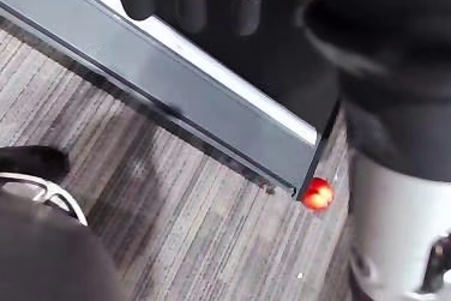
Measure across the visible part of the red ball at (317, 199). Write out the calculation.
Physical size ≈ 5.6 cm
Endpoints: (312, 210), (327, 180)
Size in the image = sqrt((327 - 312)^2 + (210 - 180)^2) = 34 px
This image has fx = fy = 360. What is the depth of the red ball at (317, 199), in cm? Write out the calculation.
Distance from the camera = focal length * physical size / size in the image = 360 * 5.6 / 34 = 59.3 cm
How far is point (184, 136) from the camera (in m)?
0.60
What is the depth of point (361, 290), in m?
0.10
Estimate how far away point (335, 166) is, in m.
0.69
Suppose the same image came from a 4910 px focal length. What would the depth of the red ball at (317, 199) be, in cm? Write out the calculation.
Distance from the camera = focal length * physical size / size in the image = 4910 * 5.6 / 34 = 808.7 cm
